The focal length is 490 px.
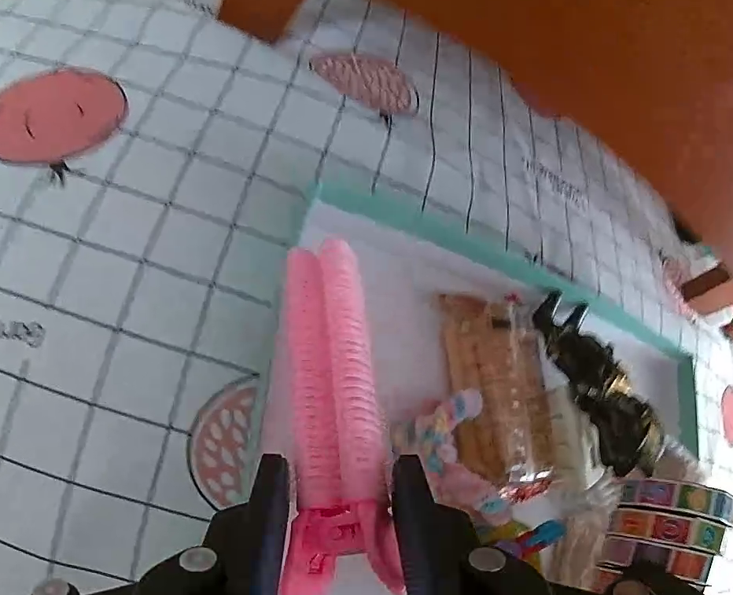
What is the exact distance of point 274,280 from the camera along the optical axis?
0.204 m

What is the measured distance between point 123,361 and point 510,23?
238 mm

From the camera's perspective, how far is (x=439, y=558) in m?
0.076

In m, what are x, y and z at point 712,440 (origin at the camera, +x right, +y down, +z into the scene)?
(0.313, 0.117, 0.339)

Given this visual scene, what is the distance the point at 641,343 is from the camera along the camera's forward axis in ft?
0.973

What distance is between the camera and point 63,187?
17.5cm

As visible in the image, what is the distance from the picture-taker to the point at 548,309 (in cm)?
25.1

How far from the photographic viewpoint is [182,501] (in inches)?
6.09

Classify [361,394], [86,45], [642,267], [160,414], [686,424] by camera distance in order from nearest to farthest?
[361,394]
[160,414]
[86,45]
[686,424]
[642,267]

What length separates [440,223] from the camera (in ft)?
0.758

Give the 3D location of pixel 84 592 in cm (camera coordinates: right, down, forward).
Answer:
(-9.8, 10.2, 12.5)

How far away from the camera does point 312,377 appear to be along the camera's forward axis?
132mm

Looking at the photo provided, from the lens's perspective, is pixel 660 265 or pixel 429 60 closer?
pixel 429 60

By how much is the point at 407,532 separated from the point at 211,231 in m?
0.153

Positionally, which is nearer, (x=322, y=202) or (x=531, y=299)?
(x=322, y=202)

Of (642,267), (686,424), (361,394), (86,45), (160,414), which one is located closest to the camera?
(361,394)

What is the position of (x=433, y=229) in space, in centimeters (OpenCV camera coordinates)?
(3.3, -3.3, 23.3)

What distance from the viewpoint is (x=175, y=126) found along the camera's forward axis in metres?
0.209

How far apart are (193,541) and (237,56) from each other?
0.241 m

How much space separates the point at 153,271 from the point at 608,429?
0.209m

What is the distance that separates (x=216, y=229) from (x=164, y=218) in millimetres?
23

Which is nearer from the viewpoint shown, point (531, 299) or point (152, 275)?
point (152, 275)

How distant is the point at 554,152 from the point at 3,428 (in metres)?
0.386
